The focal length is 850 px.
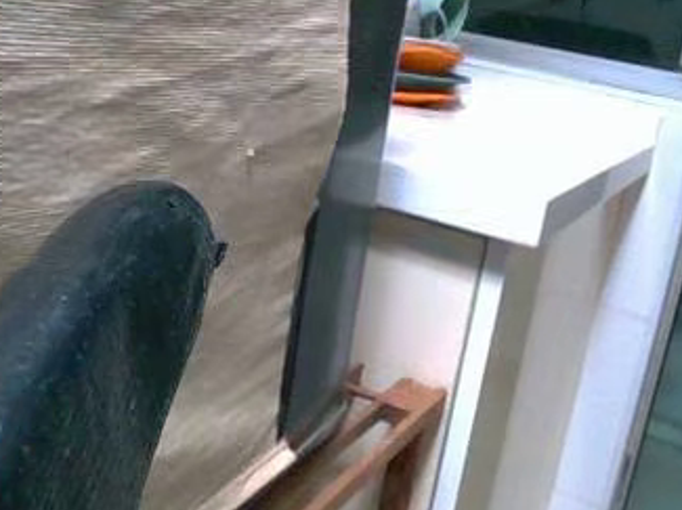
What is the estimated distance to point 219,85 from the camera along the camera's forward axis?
316 millimetres

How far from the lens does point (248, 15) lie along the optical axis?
0.319m

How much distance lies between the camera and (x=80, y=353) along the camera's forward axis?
7.0cm

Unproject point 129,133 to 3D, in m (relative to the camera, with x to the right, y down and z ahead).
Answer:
(-0.070, -0.040, 0.283)

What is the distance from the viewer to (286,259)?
0.412 metres

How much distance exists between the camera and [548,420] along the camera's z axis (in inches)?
38.79

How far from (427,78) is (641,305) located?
40.6 cm

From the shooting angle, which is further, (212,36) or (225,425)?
(225,425)

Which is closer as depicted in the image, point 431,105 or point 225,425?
point 225,425

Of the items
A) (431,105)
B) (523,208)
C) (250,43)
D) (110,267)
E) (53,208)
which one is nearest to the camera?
(110,267)

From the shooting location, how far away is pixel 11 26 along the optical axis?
23.1 centimetres

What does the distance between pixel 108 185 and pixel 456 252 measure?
385mm

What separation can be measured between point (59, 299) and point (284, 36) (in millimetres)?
289

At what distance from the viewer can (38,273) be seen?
0.075 meters

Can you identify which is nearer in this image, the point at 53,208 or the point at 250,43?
the point at 53,208

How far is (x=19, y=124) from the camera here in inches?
9.58

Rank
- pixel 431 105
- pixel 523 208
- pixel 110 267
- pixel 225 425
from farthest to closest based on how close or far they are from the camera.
pixel 431 105 → pixel 523 208 → pixel 225 425 → pixel 110 267

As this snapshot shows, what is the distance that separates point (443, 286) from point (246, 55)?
34.5 centimetres

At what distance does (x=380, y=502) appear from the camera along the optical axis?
65.4 centimetres

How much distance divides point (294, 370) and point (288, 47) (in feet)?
0.607

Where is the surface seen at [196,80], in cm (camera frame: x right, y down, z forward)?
(-5.2, -6.3, 30.4)

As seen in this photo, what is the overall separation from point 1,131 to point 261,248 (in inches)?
6.35

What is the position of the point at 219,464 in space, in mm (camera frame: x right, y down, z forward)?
(-55, 95, 407)
